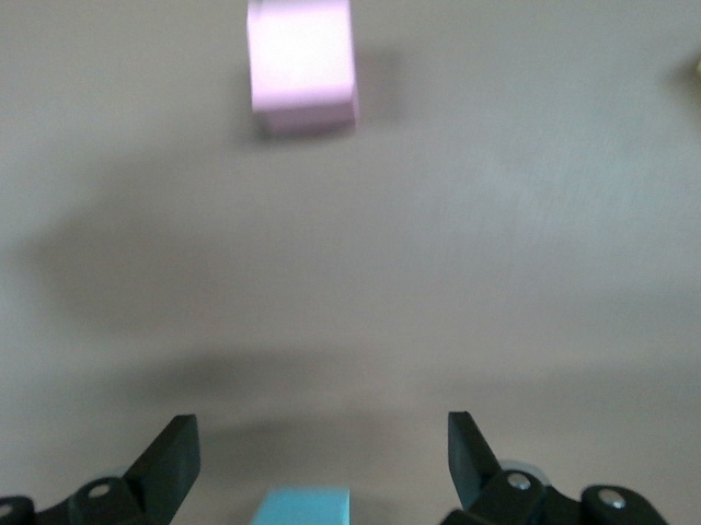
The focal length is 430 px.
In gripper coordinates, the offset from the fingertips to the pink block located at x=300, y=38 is 1in to the left, 7in up and 5in forward.
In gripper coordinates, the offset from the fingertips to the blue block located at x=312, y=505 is 1in to the left, 5in down and 5in forward.
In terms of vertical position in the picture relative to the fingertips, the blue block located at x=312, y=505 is further down.
